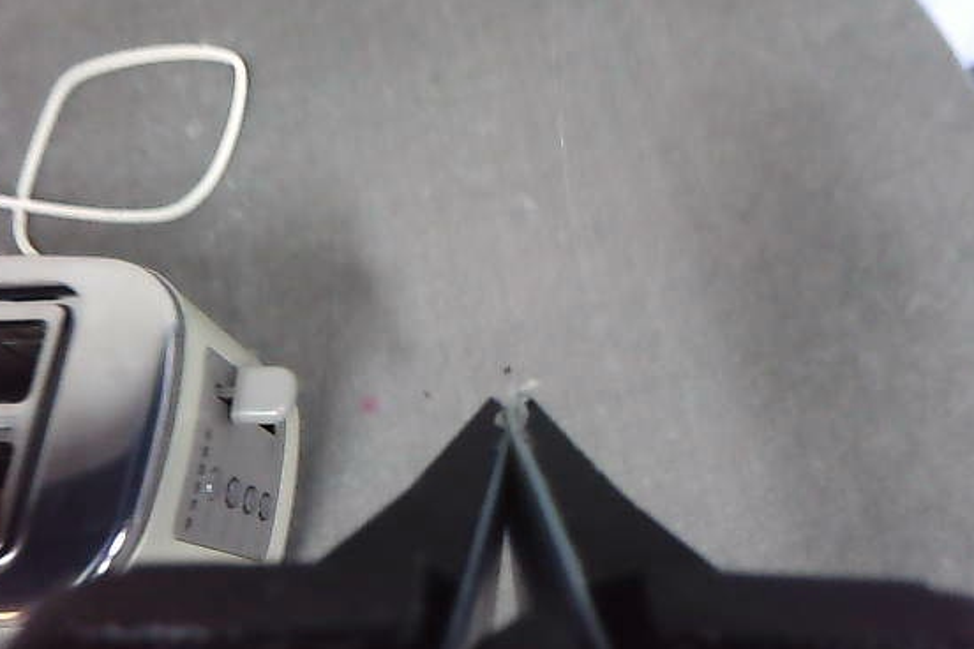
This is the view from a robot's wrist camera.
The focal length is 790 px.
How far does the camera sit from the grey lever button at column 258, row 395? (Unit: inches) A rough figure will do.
14
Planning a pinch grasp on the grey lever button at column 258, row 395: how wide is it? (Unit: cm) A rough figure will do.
3
